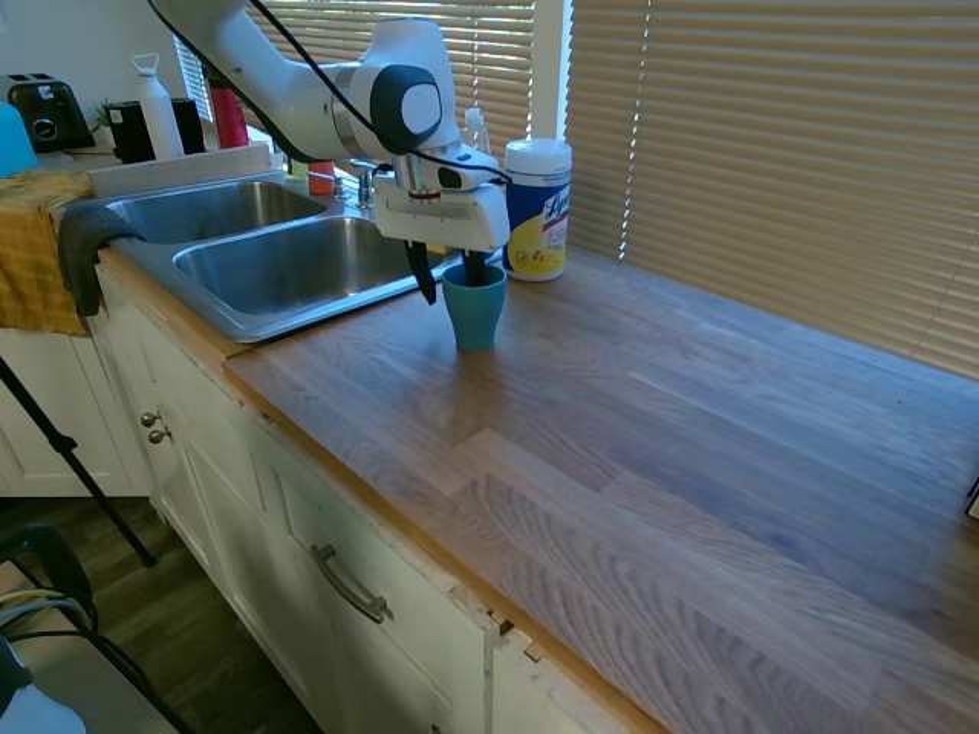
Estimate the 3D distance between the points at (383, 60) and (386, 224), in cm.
24.6
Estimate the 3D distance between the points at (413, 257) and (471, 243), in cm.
11.7
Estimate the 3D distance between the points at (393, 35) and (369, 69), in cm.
6.5
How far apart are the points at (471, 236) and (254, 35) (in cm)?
29.7
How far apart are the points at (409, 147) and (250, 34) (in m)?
0.17
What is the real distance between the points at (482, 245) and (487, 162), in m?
0.09
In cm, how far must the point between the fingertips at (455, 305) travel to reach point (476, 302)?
5.3
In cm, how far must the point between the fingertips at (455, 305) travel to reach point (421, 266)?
6.9
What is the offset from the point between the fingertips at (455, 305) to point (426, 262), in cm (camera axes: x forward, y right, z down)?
-0.7, -3.9, -5.8
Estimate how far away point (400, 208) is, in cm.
78.1
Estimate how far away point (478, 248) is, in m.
0.74
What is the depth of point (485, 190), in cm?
69.3
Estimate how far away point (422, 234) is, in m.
0.78
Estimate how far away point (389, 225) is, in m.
0.81
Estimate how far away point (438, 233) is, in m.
0.76
